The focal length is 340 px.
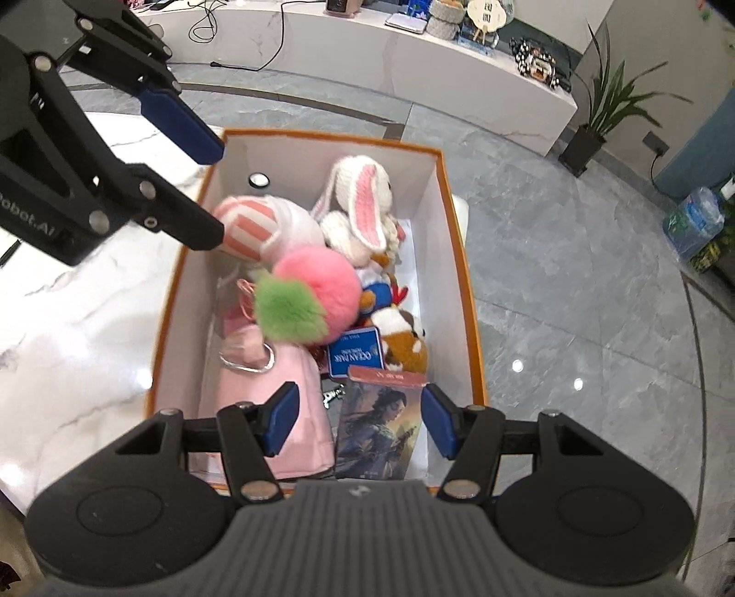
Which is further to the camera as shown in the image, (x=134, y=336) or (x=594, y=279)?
(x=594, y=279)

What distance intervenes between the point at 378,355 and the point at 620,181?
1727 mm

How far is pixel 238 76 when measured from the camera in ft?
3.45

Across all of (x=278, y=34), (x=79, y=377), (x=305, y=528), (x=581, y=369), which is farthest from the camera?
(x=278, y=34)

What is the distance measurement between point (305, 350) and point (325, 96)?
3.818ft

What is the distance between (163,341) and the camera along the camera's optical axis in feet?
0.56

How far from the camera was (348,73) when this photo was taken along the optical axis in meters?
1.05

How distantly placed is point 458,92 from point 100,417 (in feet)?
4.35

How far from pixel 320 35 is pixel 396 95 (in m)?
0.37

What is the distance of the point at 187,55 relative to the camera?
3.342ft

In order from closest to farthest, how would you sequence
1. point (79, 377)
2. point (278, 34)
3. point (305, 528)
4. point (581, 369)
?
point (305, 528) < point (79, 377) < point (581, 369) < point (278, 34)

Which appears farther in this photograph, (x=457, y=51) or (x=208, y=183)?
(x=457, y=51)

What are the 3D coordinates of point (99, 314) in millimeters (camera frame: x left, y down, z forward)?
(236, -6, 239)

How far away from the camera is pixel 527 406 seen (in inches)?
27.97

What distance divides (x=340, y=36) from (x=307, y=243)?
1160mm

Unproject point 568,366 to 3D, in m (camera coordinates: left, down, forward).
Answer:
(-0.509, 0.113, 0.768)

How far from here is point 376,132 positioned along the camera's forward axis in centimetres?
99.3

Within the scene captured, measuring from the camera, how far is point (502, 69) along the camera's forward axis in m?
0.88

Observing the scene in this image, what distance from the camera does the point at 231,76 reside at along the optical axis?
1.05 metres

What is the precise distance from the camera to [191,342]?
22.1 cm

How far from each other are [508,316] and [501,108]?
2.638 ft

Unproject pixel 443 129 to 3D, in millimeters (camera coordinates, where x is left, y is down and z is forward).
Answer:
(-269, -681, 1071)

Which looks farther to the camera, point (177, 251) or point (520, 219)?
point (520, 219)
